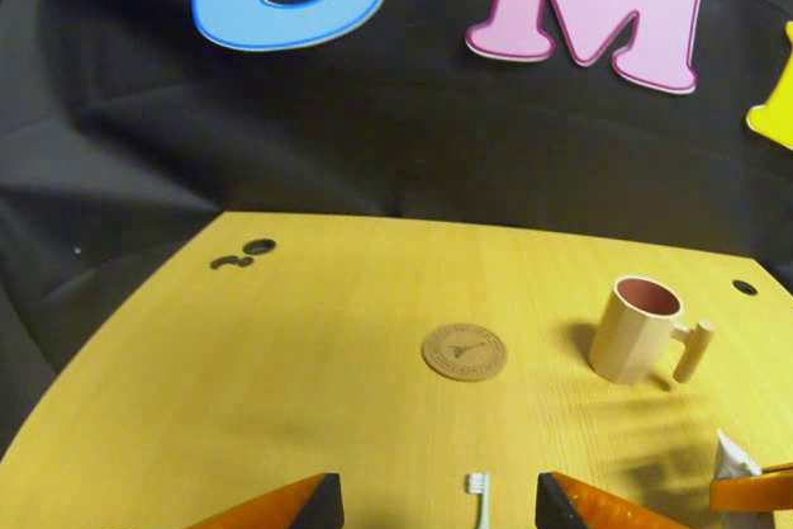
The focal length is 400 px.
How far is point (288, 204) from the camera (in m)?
0.656
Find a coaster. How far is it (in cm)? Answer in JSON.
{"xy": [465, 353], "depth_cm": 42.6}
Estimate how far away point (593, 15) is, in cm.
40.2
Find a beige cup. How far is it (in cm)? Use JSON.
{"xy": [640, 325], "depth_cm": 35.5}
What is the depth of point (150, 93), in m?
0.433
